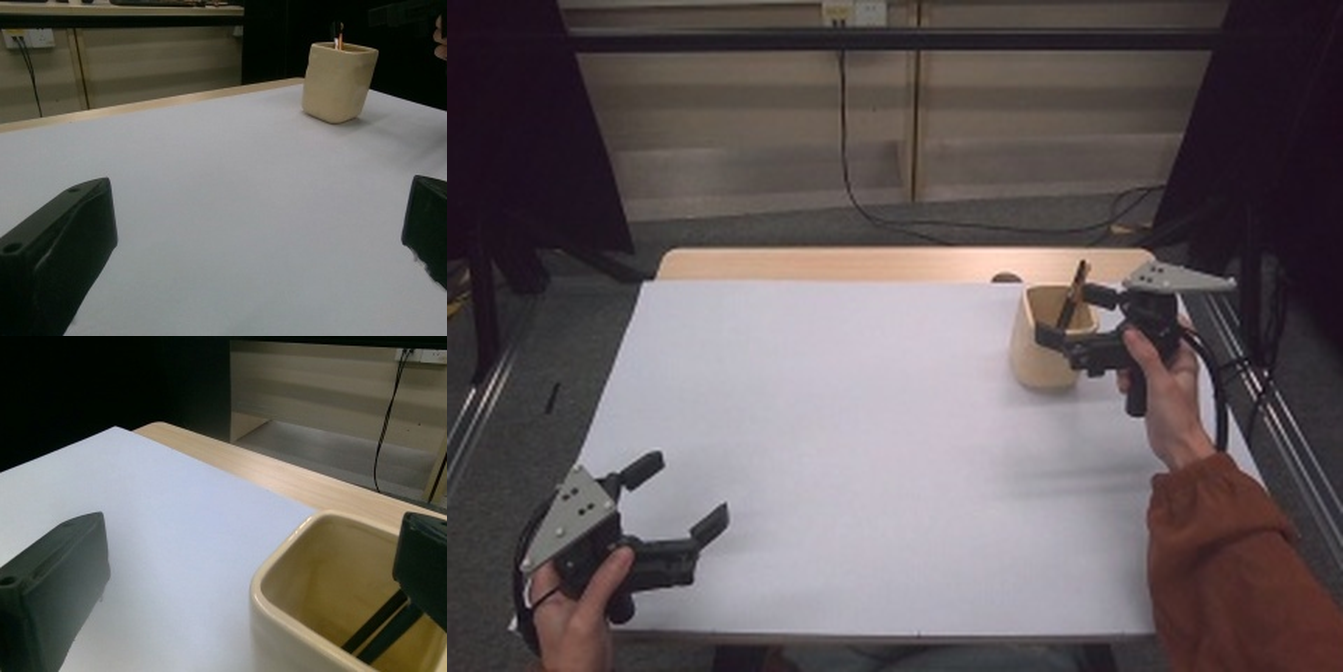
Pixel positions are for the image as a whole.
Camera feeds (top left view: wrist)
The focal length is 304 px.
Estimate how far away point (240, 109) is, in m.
0.516
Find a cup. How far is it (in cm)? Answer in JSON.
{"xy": [339, 80], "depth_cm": 44.3}
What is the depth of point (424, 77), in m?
1.011
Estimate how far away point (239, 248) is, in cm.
24.2
